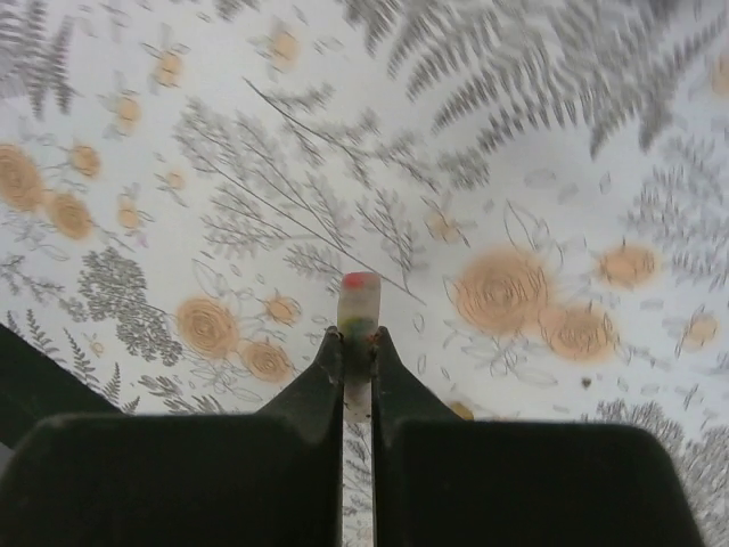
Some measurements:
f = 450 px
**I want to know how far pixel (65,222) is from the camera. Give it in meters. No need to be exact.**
0.27 m

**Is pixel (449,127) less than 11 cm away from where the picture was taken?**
no

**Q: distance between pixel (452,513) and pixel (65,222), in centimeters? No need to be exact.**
31 cm

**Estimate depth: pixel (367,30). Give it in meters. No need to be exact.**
0.19 m

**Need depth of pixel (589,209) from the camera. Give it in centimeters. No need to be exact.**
19 cm

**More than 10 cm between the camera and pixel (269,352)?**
yes

